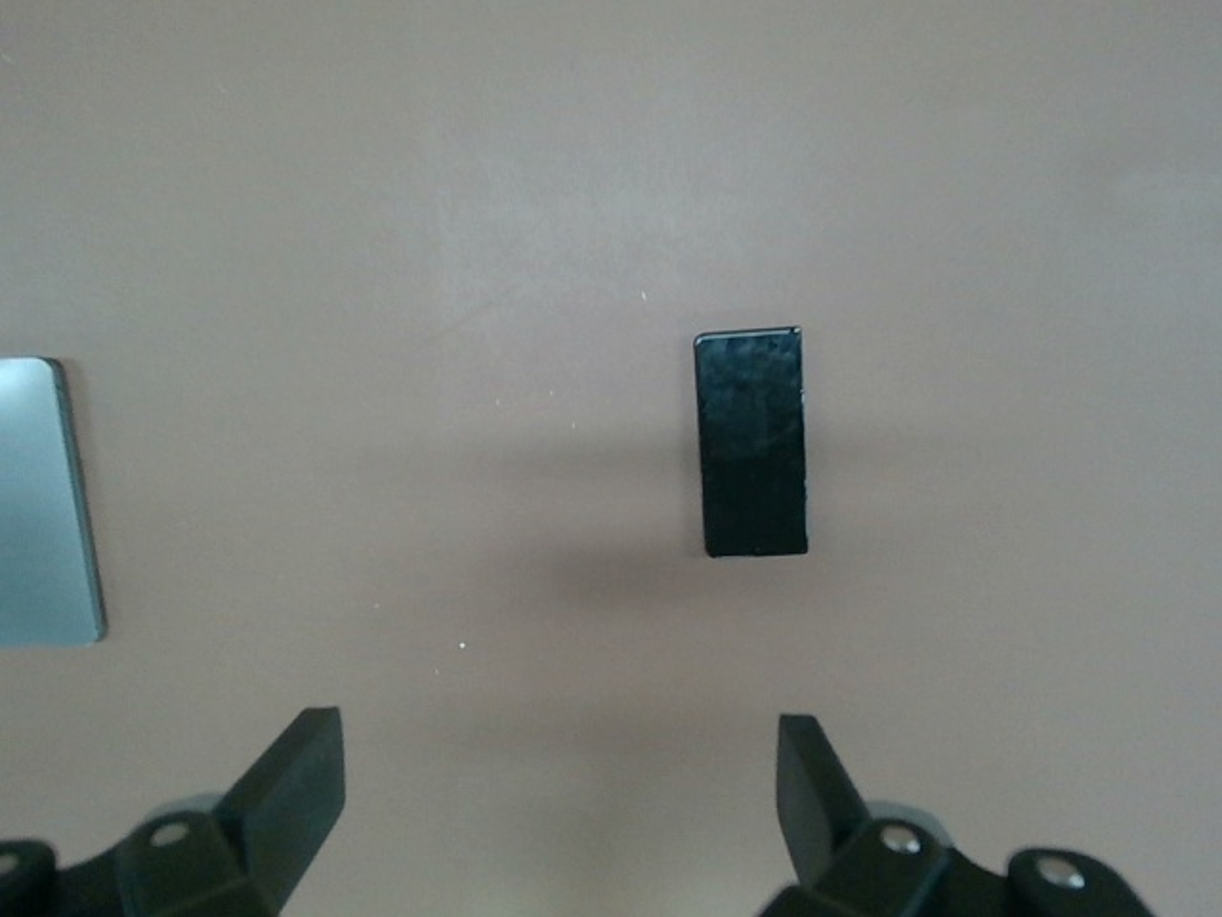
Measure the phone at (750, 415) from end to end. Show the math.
Real size ≈ 15.6 cm
Endpoints: (747, 330), (755, 554)
Size in pixels = sqrt((755 - 747)^2 + (554 - 330)^2) = 224 px
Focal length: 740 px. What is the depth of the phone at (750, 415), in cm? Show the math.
Distance from the camera = focal length * real size / size in pixels = 740 * 15.6 / 224 = 51.5 cm
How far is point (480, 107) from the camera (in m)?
0.479
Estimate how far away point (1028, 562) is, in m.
0.525
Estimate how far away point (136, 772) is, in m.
0.570
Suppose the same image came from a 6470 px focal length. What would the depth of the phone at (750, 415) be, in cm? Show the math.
Distance from the camera = focal length * real size / size in pixels = 6470 * 15.6 / 224 = 450.6 cm
